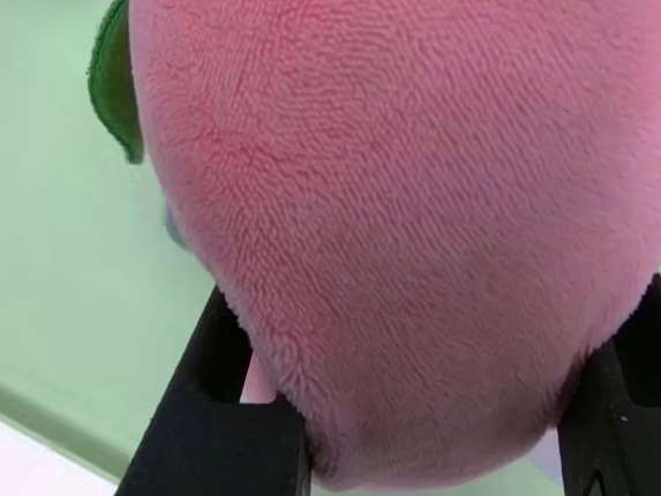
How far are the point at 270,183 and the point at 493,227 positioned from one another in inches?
0.86

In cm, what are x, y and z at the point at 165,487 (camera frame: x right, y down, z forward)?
(-1.5, 2.2, 7.1)

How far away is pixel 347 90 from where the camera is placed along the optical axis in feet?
0.225

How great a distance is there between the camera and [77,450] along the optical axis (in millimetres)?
296

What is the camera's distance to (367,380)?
8.0 cm

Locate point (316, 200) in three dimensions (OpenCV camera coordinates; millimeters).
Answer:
(-1, -5, 72)

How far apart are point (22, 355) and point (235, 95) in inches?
10.49

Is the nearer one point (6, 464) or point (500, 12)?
point (500, 12)

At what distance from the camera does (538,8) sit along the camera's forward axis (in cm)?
6.6

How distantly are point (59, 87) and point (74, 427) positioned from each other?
14.0cm

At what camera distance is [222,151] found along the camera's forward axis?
0.073 meters

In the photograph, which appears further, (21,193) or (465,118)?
(21,193)

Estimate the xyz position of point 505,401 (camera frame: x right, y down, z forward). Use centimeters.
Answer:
(1.9, 1.7, 8.3)

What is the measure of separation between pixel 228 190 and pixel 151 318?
0.765 ft

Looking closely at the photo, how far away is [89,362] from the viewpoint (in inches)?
11.82

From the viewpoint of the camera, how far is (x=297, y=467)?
0.074 meters

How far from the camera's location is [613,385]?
0.078 meters

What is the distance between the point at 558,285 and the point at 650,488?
0.020m

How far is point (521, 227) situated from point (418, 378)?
0.065 ft

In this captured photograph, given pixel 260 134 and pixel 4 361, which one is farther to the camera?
pixel 4 361

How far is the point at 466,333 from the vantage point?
0.077m
